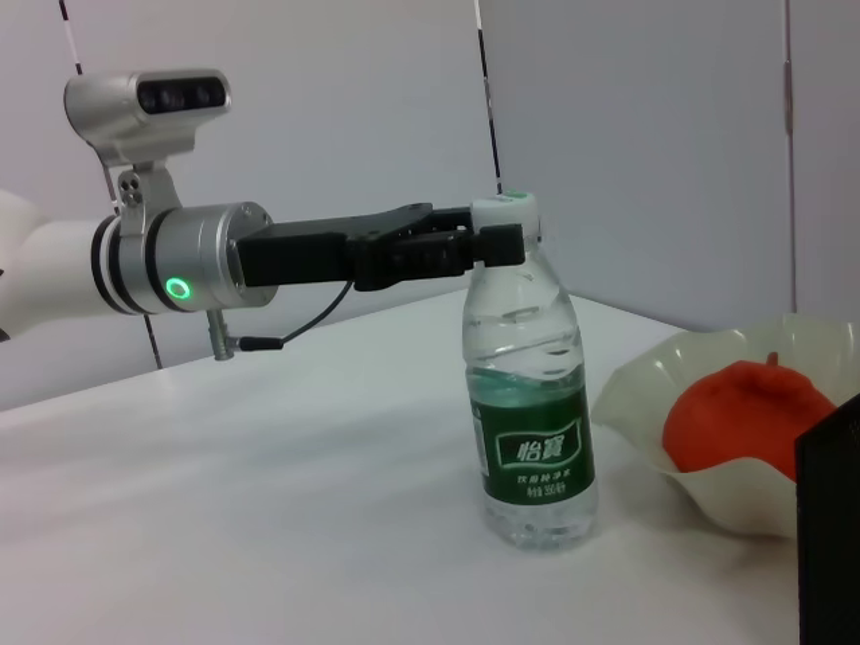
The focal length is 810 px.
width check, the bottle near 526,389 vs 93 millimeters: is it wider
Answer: Nope.
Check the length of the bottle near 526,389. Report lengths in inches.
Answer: Approx. 7.0 inches.
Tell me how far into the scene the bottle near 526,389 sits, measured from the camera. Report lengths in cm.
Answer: Approx. 38.7 centimeters.
